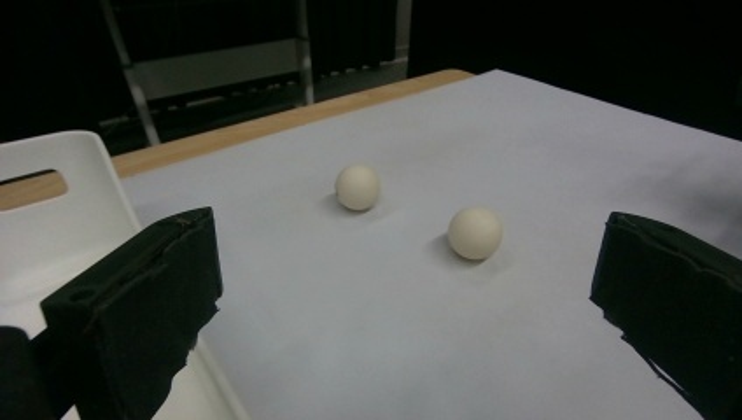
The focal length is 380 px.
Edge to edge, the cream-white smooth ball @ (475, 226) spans 0.038 m.
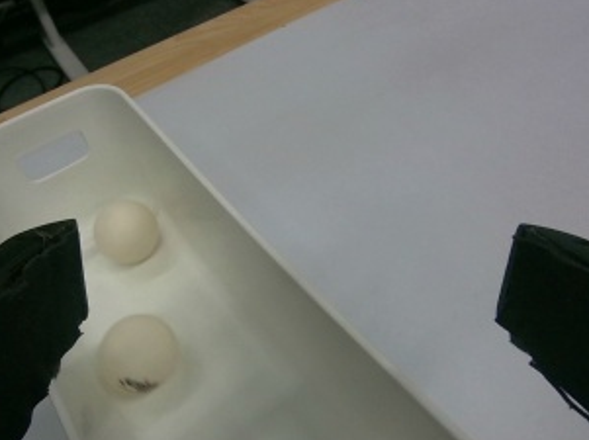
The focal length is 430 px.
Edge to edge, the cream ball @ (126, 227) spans 0.039 m.
